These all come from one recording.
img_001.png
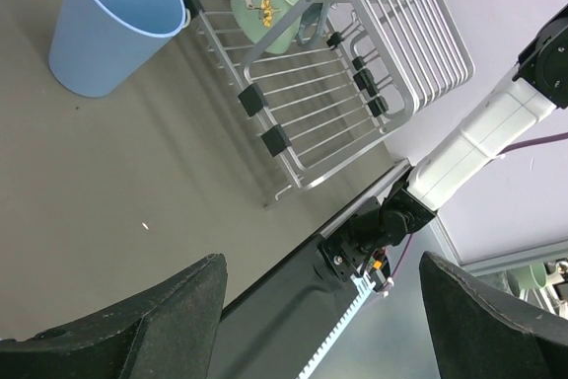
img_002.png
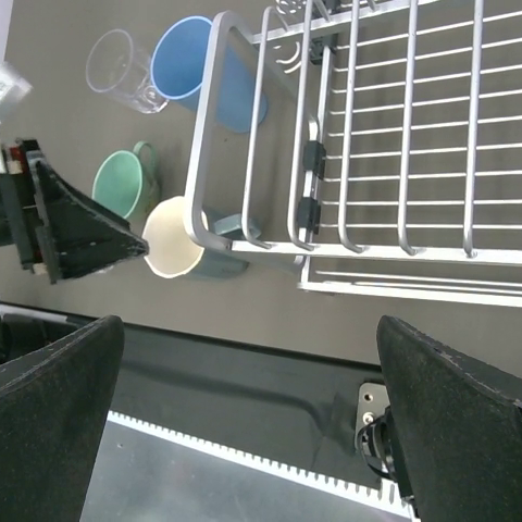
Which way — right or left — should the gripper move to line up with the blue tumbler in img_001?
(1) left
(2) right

(1) left

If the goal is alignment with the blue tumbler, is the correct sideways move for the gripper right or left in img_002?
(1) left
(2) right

(1) left

